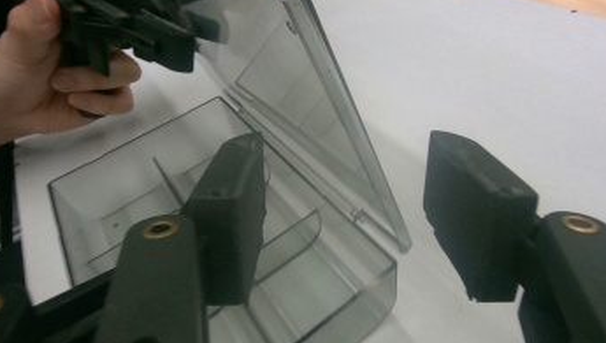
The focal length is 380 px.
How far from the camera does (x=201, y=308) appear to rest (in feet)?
0.18

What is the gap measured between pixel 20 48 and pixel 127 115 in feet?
0.39

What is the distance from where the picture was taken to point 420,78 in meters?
0.32

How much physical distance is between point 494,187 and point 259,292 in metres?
0.16

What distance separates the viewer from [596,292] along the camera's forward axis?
2.08 inches

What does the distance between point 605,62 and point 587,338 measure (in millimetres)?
333

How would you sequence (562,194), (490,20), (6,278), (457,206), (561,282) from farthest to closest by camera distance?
1. (490,20)
2. (6,278)
3. (562,194)
4. (457,206)
5. (561,282)

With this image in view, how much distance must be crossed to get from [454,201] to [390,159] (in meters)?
0.18

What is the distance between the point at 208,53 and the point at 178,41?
0.03 m

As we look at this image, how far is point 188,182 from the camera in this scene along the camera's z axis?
272 mm

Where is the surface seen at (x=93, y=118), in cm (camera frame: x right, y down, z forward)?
(-17.3, -4.4, 32.2)

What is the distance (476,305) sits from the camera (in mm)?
184

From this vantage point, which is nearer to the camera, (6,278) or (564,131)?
(564,131)

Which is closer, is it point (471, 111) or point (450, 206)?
point (450, 206)

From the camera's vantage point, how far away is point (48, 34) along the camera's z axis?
0.24m

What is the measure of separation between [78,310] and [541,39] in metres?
0.39

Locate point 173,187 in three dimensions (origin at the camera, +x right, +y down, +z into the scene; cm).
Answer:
(-8.9, 1.1, 26.8)

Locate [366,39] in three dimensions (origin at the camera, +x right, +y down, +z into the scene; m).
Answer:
(0.064, -0.134, 0.382)

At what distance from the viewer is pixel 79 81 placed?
10.88 inches

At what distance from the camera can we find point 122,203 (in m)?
0.26

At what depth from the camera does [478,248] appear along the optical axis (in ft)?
0.26

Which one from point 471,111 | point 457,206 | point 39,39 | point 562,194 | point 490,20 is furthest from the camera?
point 490,20

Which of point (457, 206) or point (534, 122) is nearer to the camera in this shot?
point (457, 206)
